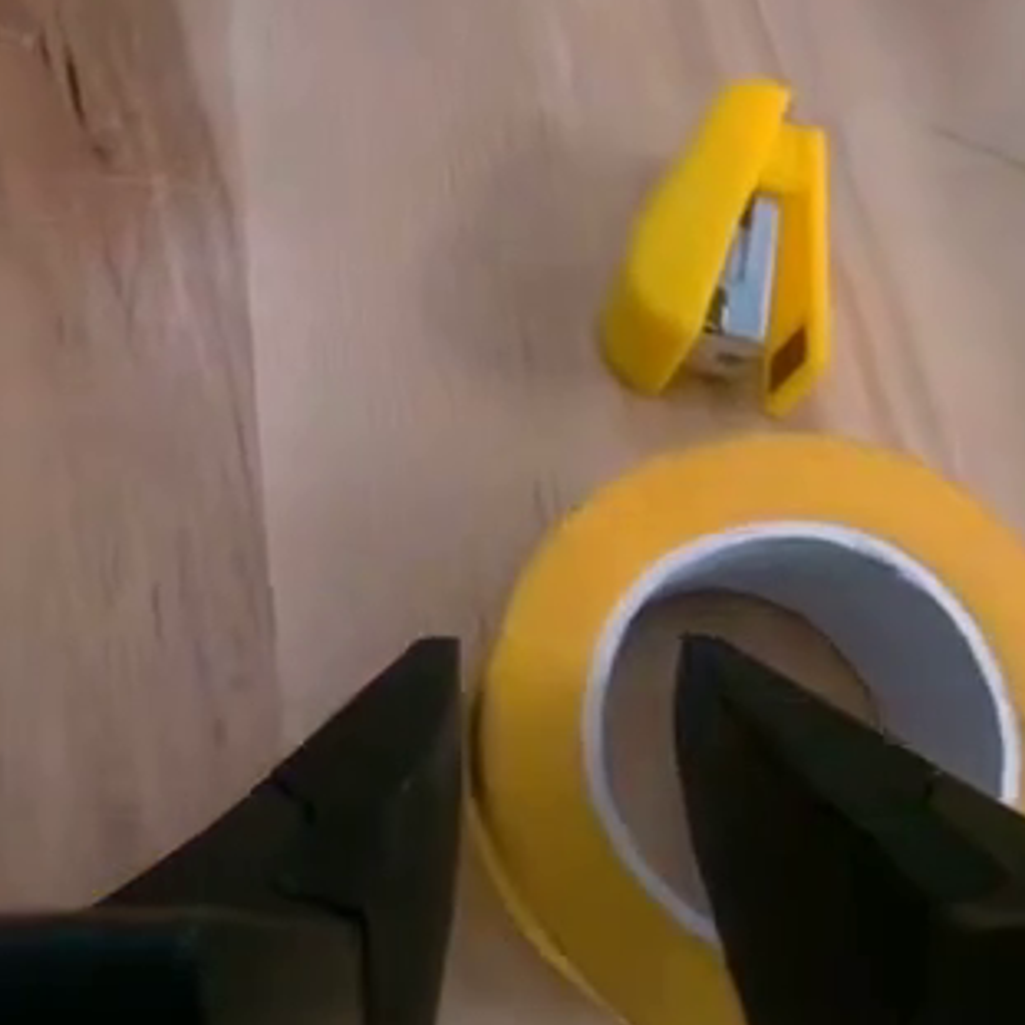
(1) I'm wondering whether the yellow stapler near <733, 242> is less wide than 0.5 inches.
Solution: No.
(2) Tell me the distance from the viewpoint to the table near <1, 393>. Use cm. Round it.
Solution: 13 centimetres.
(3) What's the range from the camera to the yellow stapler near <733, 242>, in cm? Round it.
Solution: 13 centimetres.
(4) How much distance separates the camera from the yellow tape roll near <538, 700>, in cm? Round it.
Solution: 10 centimetres.
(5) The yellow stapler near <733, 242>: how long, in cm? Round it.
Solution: 4 centimetres.
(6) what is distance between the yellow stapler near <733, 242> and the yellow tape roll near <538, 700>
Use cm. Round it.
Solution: 6 centimetres.
